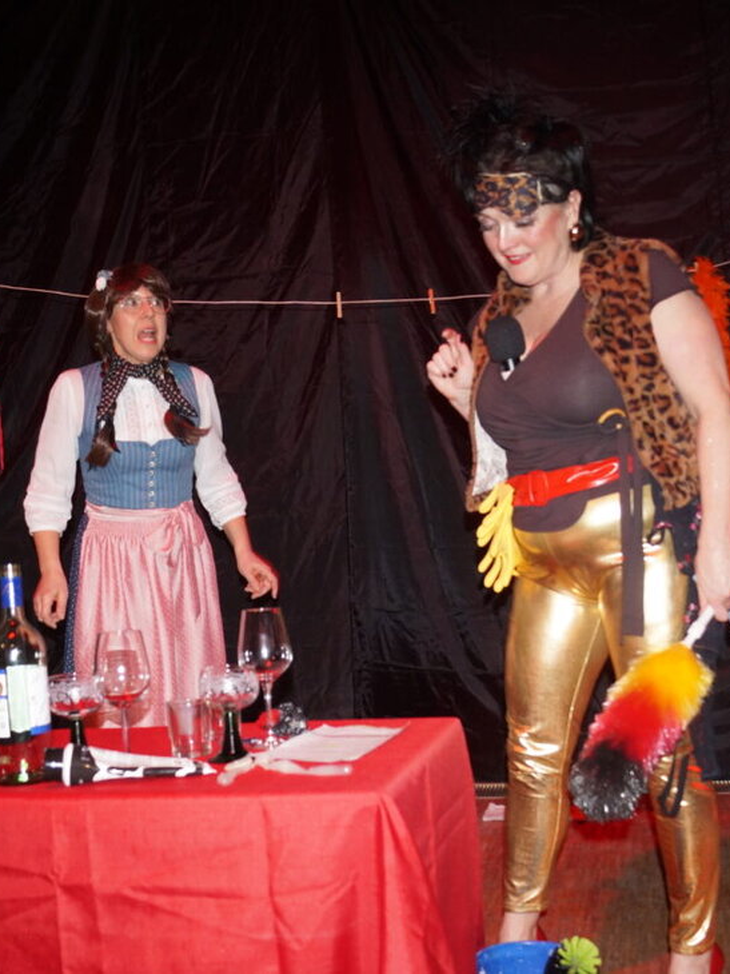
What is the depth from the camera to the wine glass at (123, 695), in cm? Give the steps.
Edges: (105, 632), (129, 751)
Physical size across the line of sight ≈ 17.6 cm
Apparent size = √((129 − 105)² + (751 − 632)²) = 121 px
Focal length ≈ 1100 px
Distance from the camera = focal length × physical size / apparent size = 1100 × 17.6 / 121 = 160.0 cm
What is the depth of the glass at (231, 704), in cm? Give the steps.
Edges: (225, 666), (242, 758)
Physical size across the line of sight ≈ 13.0 cm
Apparent size = √((242 − 225)² + (758 − 666)²) = 94 px
Distance from the camera = focal length × physical size / apparent size = 1100 × 13.0 / 94 = 152.1 cm
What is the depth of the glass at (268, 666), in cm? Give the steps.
Edges: (266, 605), (266, 744)
Physical size across the line of sight ≈ 20.4 cm
Apparent size = 744 − 605 = 139 px
Distance from the camera = focal length × physical size / apparent size = 1100 × 20.4 / 139 = 161.4 cm
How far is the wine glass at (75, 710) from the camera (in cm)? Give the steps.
Edges: (76, 673), (76, 747)
Physical size across the line of sight ≈ 10.7 cm
Apparent size = 747 − 673 = 74 px
Distance from the camera = focal length × physical size / apparent size = 1100 × 10.7 / 74 = 159.1 cm
